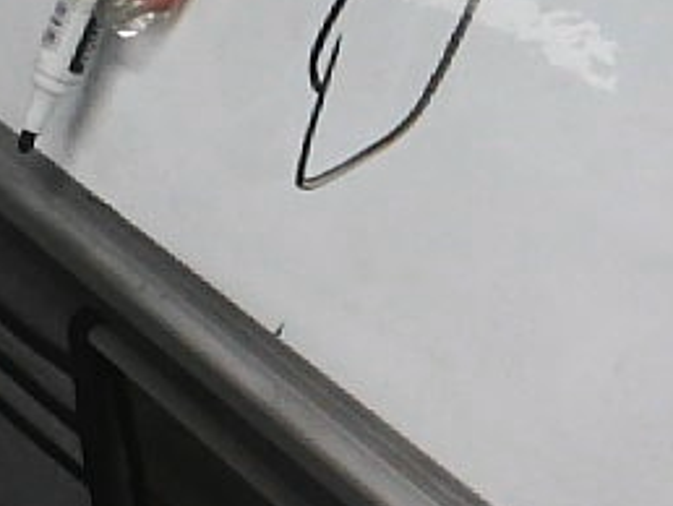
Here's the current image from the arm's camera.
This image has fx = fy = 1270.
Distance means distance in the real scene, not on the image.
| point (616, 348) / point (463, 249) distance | 5.2 centimeters. |
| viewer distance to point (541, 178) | 32.2 centimeters. |
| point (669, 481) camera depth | 29.3 centimeters. |
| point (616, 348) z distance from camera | 30.5 centimeters. |
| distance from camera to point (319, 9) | 37.1 centimeters. |
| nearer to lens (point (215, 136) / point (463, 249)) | Point (463, 249). |
